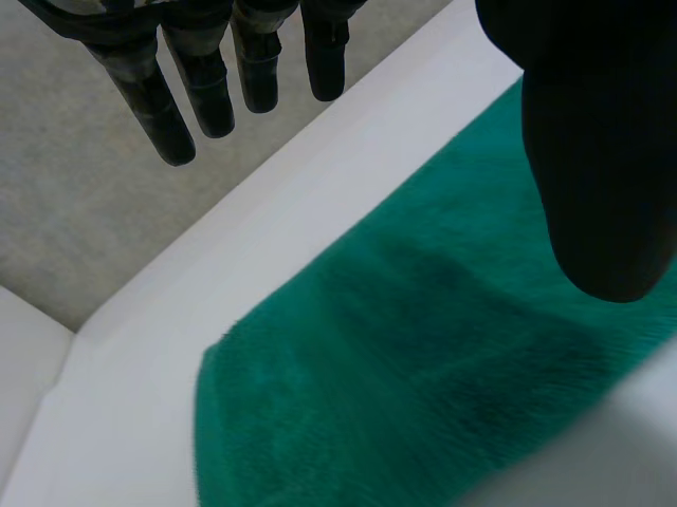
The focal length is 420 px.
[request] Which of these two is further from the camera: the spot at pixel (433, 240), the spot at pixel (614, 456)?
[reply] the spot at pixel (433, 240)
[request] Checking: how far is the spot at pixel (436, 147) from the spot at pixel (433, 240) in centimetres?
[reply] ~11.5 cm
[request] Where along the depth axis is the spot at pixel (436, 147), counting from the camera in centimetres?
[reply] ~33.4 cm
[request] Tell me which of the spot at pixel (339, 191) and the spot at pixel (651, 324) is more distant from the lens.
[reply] the spot at pixel (339, 191)
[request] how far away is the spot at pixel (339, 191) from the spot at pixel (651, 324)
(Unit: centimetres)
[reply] ~27.8 cm
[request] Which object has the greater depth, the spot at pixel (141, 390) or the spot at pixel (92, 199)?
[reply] the spot at pixel (92, 199)
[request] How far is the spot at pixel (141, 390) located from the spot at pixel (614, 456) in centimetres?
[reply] ~33.2 cm
